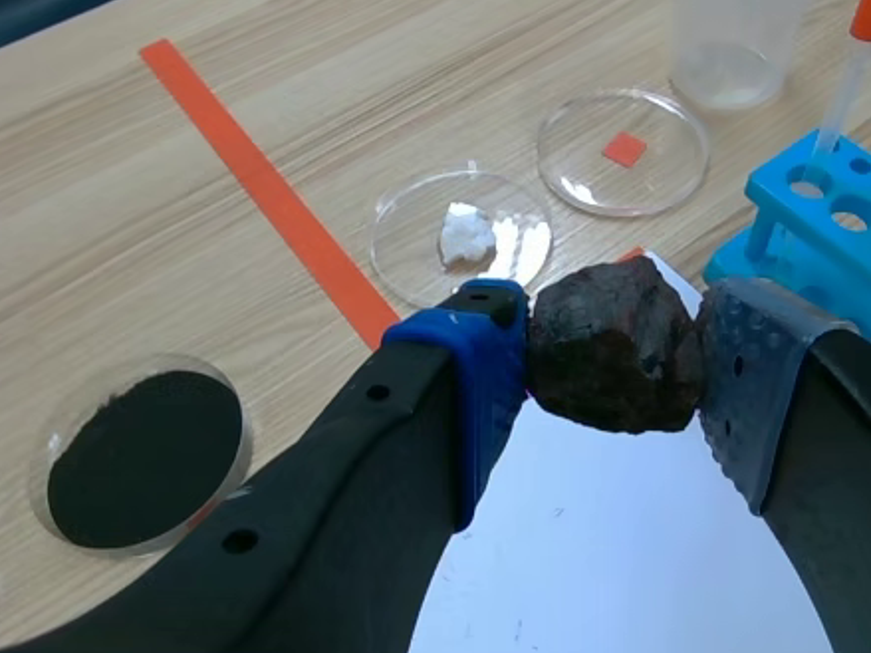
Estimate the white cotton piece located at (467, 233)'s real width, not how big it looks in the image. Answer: 1.0 inches
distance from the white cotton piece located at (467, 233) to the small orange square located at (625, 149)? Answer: 4.2 inches
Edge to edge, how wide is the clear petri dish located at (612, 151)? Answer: 3.6 inches
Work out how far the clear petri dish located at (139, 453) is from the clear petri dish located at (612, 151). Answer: 10.8 inches
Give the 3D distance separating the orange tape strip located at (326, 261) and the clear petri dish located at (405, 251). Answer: 1.6 inches
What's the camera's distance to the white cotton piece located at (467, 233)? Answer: 14.9 inches
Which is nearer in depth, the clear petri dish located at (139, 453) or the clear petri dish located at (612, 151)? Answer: The clear petri dish located at (139, 453)
